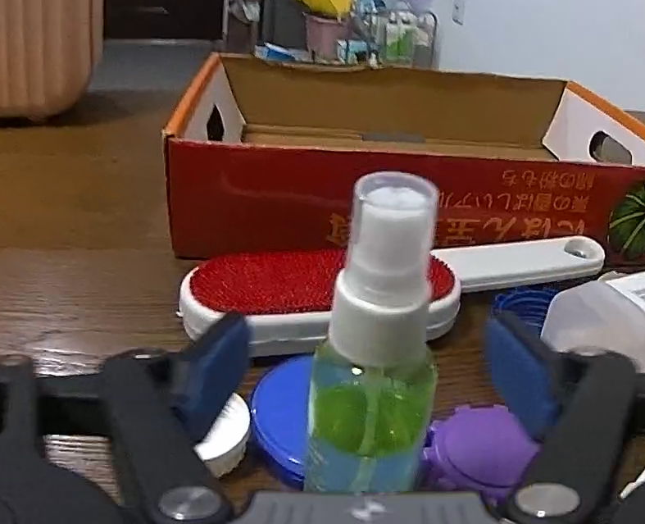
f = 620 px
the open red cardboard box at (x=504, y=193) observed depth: 33 cm
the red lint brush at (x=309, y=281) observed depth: 28 cm
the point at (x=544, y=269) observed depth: 32 cm
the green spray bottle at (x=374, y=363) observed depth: 14 cm
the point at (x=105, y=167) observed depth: 45 cm
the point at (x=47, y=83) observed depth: 50 cm
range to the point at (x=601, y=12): 112 cm
